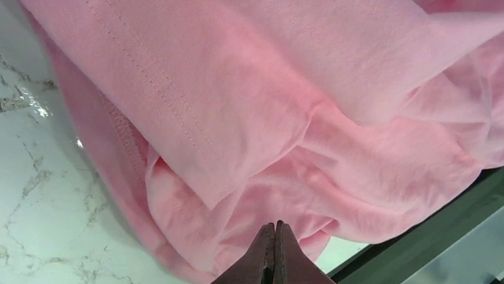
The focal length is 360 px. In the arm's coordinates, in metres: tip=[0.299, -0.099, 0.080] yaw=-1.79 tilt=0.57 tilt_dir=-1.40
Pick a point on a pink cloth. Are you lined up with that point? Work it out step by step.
Pink cloth: at (241, 98)
Going straight down, the gripper lands at: (227, 173)
Error right in the picture ≈ 0.013 m
Error up in the picture ≈ 0.036 m
Picture right, in the arm's axes = (cos(yaw), sin(yaw)) = (cos(-1.79), sin(-1.79)) = (-0.217, -0.976)
Picture up, in the arm's axes = (-sin(yaw), cos(yaw)) = (0.976, -0.217)
Move = error right * picture right + error up * picture up = 0.013 * (-0.217, -0.976) + 0.036 * (0.976, -0.217) = (0.032, -0.020) m
Goal = tip + move = (0.299, -0.099) + (0.032, -0.020) = (0.331, -0.119) m
Length of the move = sqrt(0.032^2 + (-0.020)^2) = 0.038 m
Lined up (within 0.02 m)? 0.038 >= 0.02, so no
